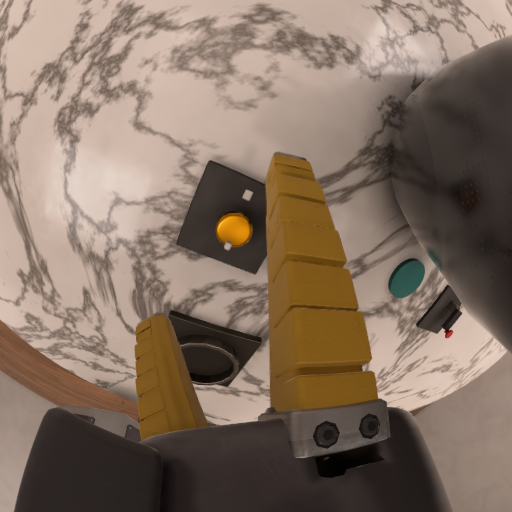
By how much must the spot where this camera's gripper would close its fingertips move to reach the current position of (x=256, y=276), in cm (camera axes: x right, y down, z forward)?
(0.1, 0.5, 15.0)

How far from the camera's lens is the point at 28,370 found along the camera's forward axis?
5.336 ft

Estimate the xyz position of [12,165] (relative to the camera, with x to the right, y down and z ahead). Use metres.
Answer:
(-0.332, -0.123, 0.182)

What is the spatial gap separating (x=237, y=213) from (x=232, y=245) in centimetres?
3.2

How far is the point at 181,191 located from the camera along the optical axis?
0.23 meters

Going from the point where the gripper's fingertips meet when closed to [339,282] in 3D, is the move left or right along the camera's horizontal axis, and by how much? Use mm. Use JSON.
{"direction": "right", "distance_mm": 20}

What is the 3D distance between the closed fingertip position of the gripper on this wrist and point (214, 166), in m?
0.14

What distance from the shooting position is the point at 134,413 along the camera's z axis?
6.353 ft

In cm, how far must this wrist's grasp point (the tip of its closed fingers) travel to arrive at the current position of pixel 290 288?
9.2

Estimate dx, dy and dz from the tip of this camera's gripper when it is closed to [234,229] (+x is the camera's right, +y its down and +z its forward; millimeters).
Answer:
(-20, -46, 83)

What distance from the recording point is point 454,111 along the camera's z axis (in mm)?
99

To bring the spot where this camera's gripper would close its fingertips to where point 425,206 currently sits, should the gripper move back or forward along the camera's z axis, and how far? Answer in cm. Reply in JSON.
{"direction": "forward", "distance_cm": 2.1}

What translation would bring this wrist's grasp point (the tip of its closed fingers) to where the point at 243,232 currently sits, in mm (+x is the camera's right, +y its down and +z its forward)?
(-11, -43, 85)

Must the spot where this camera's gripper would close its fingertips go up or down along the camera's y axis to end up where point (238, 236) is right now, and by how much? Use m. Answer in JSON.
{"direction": "up", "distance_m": 0.039}

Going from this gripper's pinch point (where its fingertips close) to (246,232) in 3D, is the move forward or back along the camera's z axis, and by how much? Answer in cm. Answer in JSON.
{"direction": "forward", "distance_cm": 8.5}

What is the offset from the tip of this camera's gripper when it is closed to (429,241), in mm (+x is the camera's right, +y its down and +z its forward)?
(159, -34, 36)

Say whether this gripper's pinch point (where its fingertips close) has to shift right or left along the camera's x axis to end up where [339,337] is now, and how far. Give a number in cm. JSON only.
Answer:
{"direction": "right", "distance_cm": 1.7}

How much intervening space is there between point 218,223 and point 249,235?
32mm

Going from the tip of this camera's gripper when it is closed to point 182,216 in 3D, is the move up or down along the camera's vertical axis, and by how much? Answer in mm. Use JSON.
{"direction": "up", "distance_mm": 63}

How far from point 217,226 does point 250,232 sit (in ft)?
0.10
